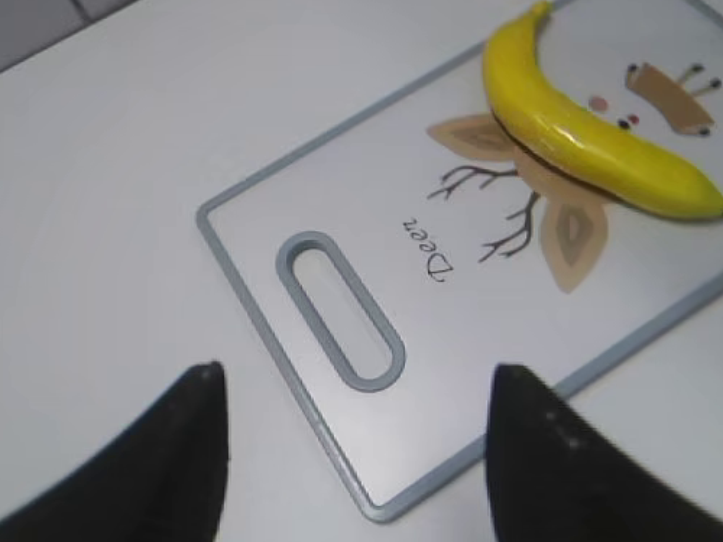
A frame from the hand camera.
Q1. Does the surface at (609, 496) appear deeper in the image than the surface at (284, 83)?
A1. no

Q2. Does the surface at (164, 142) appear deeper in the image than the surface at (657, 364)?
A2. yes

Q3. Does the surface at (496, 259) appear deeper in the image than the surface at (310, 52)?
A3. no

Q4. Find the depth of the surface at (226, 346).
A4. The camera is separated from the surface at (226, 346) by 16.8 inches.

Q5. Give the 3D distance separating the surface at (310, 52) and the surface at (226, 346).
A5. Measured point to point, the surface at (310, 52) and the surface at (226, 346) are 8.9 inches apart.

